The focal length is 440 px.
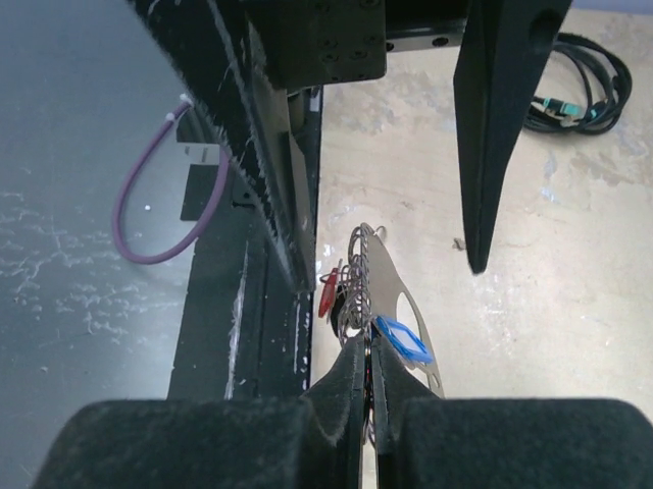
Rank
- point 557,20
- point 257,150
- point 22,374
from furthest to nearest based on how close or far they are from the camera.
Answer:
point 22,374
point 257,150
point 557,20

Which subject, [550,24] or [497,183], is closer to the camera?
[550,24]

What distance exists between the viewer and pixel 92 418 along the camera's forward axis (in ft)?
0.115

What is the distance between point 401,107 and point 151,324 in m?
0.351

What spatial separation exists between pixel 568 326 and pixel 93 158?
0.497m

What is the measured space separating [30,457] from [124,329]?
0.109 m

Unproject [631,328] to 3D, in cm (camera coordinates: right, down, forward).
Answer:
(29.1, 8.1, 39.1)

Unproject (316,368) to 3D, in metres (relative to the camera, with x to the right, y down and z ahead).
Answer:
(-0.008, 0.107, 0.384)

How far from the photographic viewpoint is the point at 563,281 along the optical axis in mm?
414

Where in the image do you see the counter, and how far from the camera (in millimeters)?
(599, 256), 426 millimeters

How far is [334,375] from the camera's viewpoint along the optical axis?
0.094 meters

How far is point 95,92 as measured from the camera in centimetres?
51.4

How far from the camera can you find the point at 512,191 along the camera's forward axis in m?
0.462

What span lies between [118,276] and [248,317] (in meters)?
0.123

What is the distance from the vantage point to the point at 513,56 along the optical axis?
0.346 ft

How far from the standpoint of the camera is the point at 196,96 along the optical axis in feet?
0.384

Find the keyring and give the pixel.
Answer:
(383, 267)

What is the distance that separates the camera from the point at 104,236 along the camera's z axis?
43.4cm

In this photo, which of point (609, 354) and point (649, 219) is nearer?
point (609, 354)
